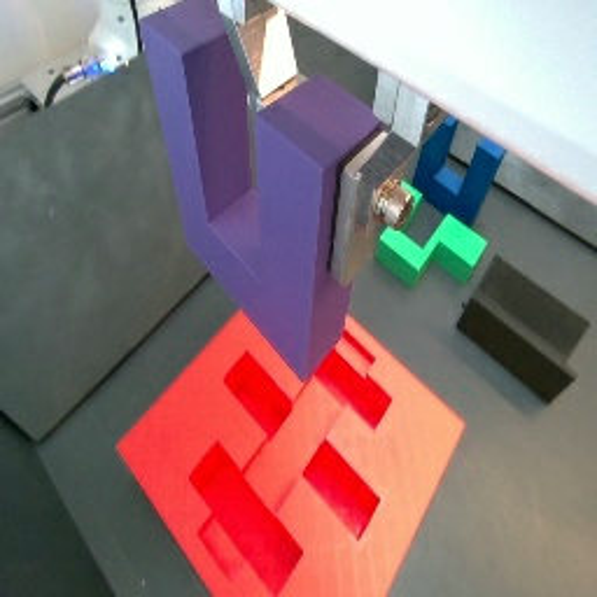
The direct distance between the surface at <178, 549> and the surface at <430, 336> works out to 33 centimeters.
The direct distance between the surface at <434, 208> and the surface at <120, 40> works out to 51 centimeters.
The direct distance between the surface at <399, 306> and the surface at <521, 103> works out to 42 centimeters.
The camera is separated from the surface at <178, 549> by 34 centimeters.
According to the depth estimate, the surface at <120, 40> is 54 centimeters from the camera.
